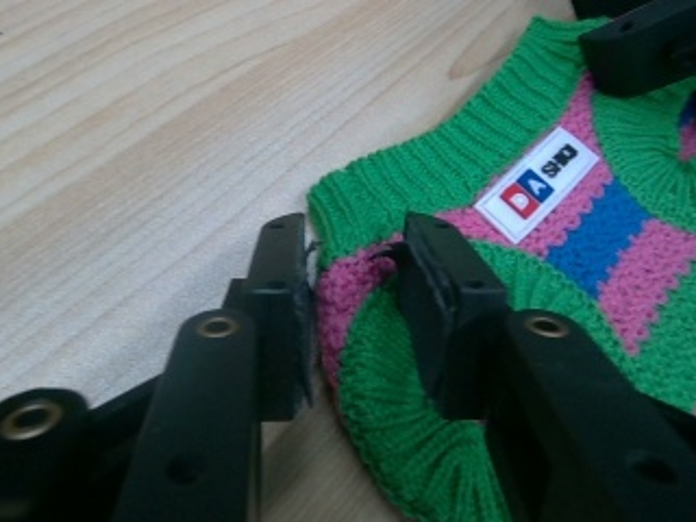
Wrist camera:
Question: Which is at less depth: the spot at pixel x=42, y=240 or the spot at pixel x=555, y=46?
Answer: spot at pixel x=42, y=240

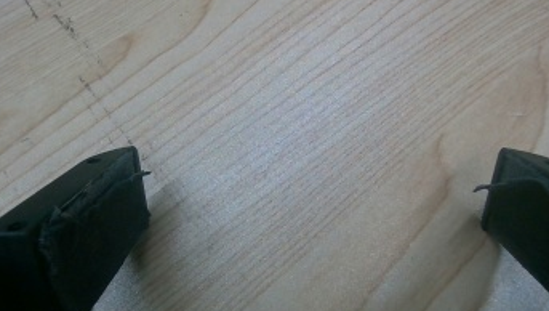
Question: Which is at less depth: the spot at pixel x=236, y=106 or the spot at pixel x=304, y=298?
Answer: spot at pixel x=304, y=298

